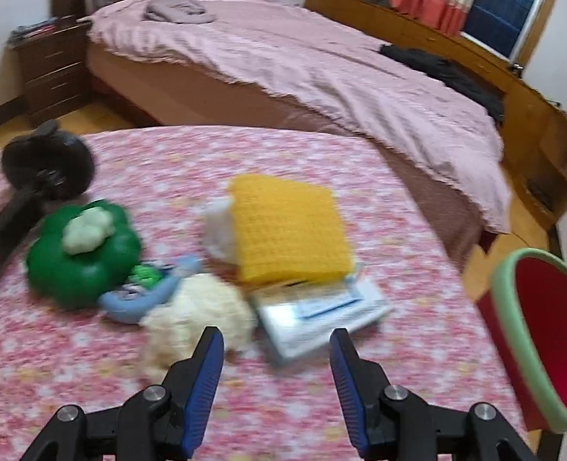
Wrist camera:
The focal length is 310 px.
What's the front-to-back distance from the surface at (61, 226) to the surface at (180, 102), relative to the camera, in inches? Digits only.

30.9

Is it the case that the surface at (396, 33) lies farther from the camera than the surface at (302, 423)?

yes

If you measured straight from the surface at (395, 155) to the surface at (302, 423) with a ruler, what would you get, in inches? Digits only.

24.8

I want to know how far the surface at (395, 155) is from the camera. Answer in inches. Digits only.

25.9

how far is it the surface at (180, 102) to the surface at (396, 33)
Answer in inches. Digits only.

97.9

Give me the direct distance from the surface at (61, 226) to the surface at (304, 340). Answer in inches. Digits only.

7.5

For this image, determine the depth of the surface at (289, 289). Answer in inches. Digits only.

7.6

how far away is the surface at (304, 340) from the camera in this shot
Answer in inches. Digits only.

6.8

